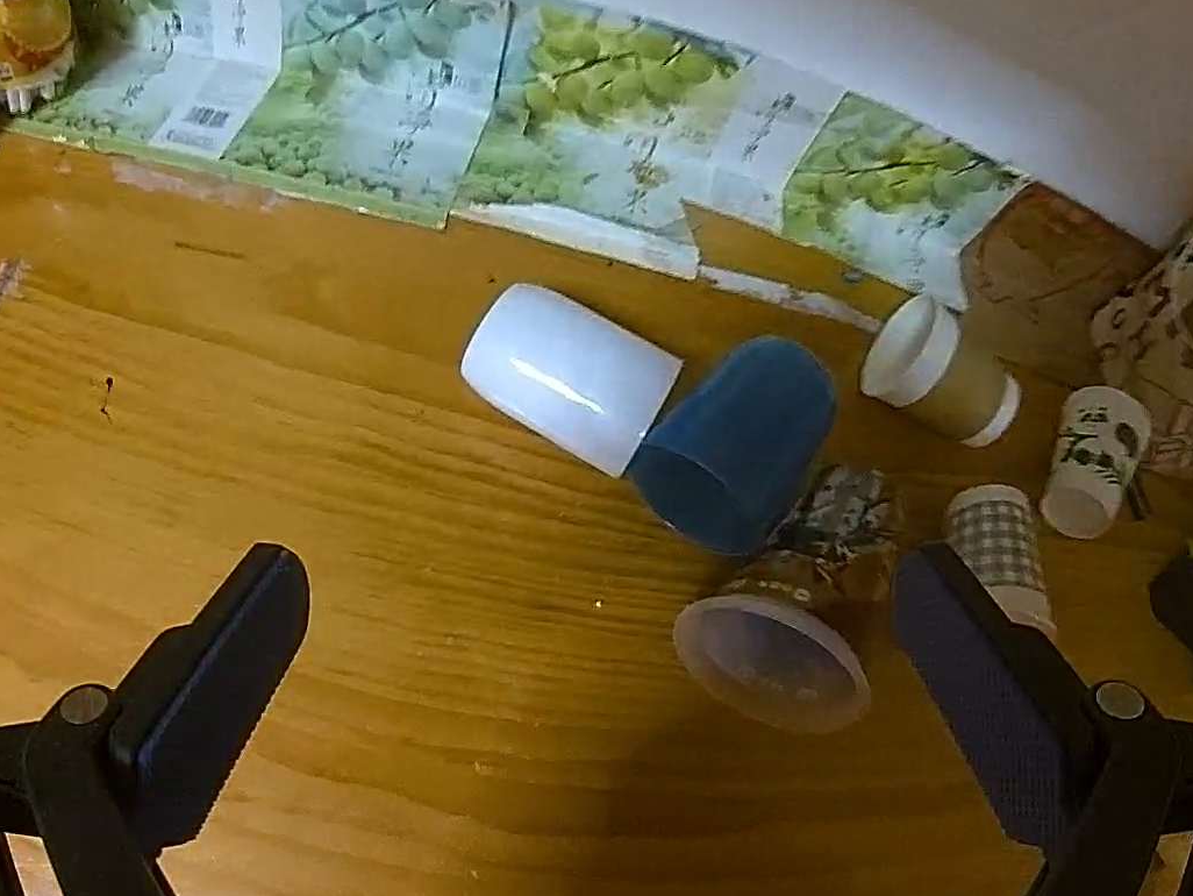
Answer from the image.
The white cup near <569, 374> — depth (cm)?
31.5 cm
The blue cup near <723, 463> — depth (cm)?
30.4 cm
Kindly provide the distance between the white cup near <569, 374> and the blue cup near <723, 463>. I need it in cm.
7.8 cm
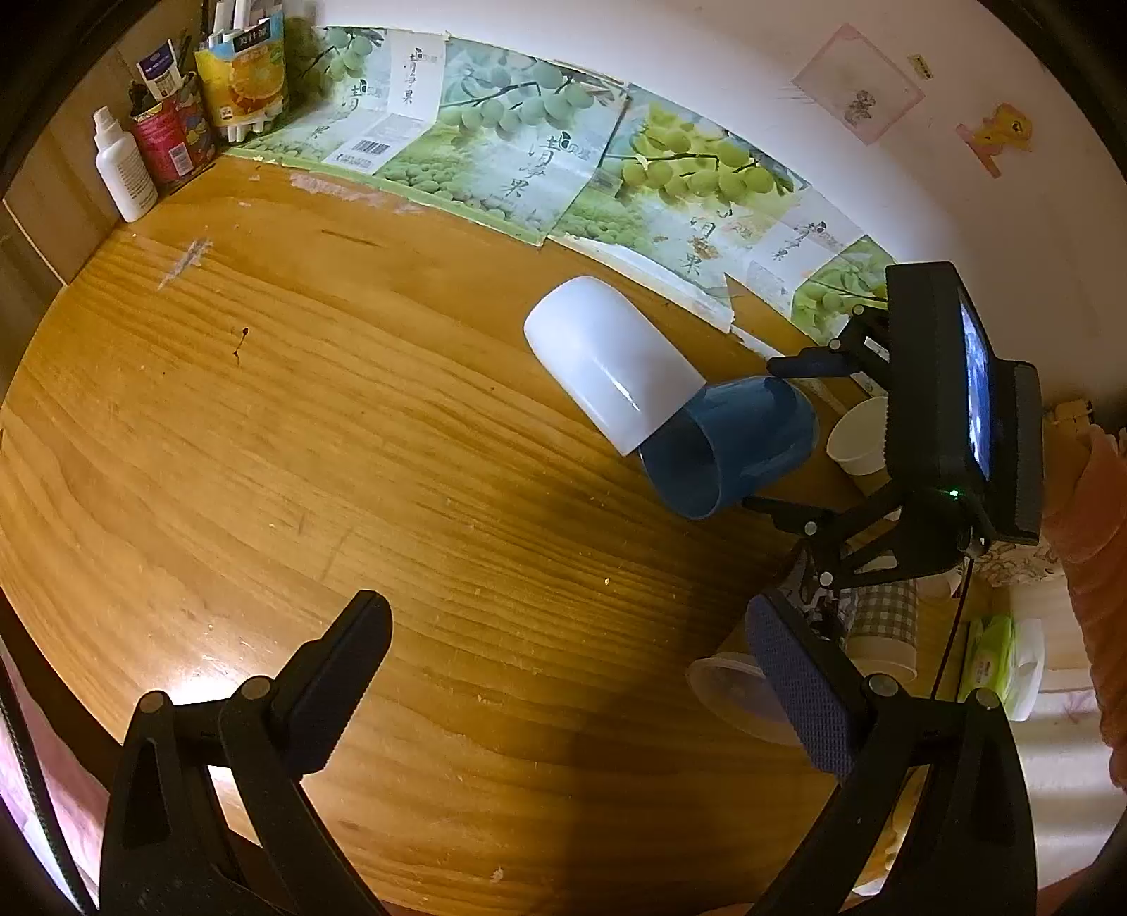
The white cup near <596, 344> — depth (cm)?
20.6 cm
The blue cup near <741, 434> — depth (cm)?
21.0 cm
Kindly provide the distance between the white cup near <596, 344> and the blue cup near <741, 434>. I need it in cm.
8.6 cm
